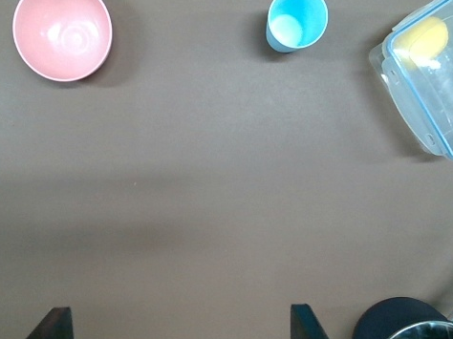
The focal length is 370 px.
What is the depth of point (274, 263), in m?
0.59
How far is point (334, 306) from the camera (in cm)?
59.9
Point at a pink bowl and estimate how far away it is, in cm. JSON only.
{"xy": [62, 30], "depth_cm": 52.6}
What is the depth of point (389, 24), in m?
0.54
